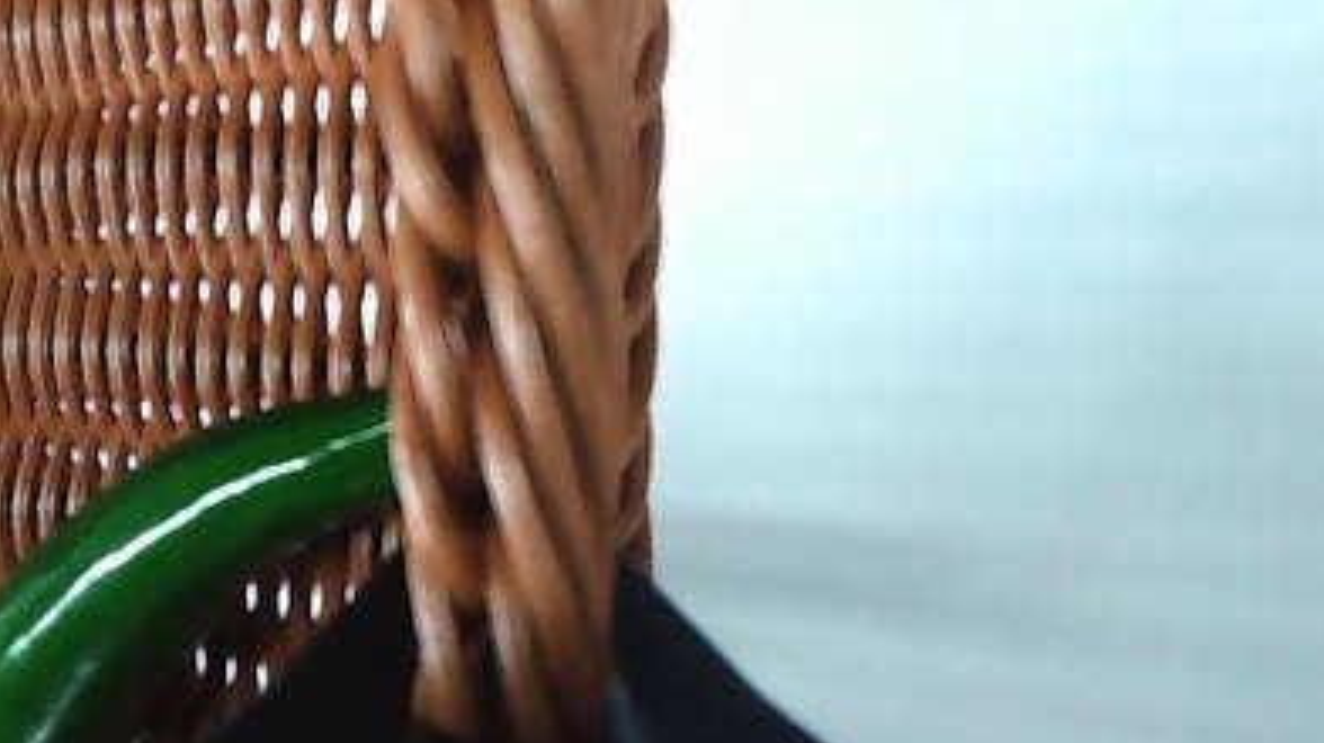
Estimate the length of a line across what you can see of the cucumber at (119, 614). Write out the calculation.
True size: about 2.0 cm
Opposite edges: (47, 539), (166, 663)
Size in pixels = sqrt((166 - 47)^2 + (663 - 539)^2) = 172 px
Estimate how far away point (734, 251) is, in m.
0.34
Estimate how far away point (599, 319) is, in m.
0.10
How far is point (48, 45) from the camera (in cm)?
23.8
